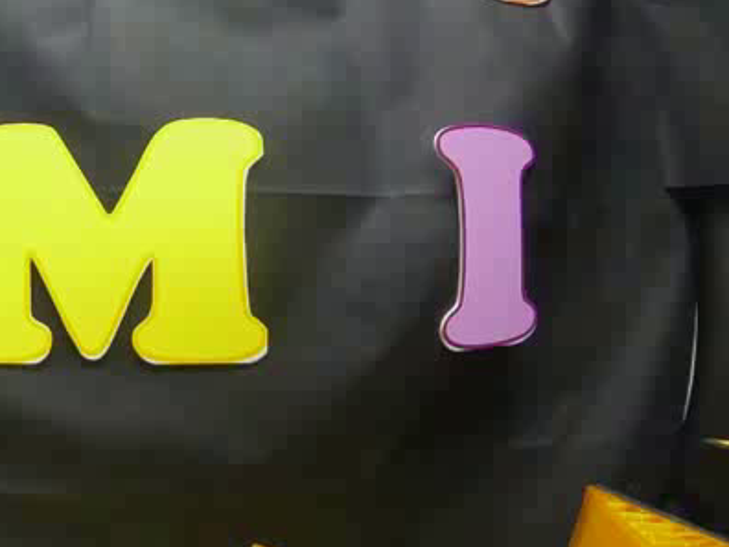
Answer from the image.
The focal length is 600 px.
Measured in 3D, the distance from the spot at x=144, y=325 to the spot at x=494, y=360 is 44.3 cm.
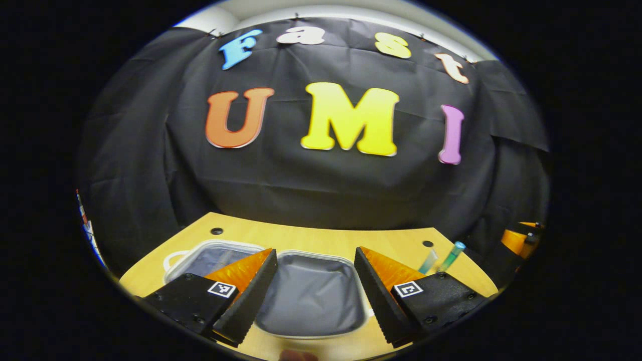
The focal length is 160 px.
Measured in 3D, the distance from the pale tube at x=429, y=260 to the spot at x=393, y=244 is 19.1 cm.
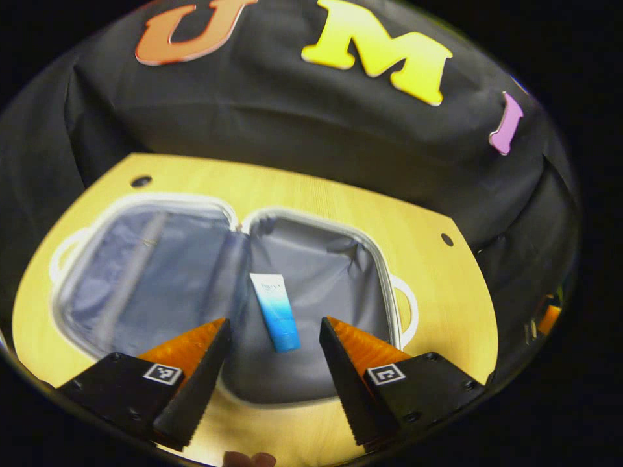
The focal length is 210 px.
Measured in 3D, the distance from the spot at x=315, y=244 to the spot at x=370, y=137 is 32.7 cm.
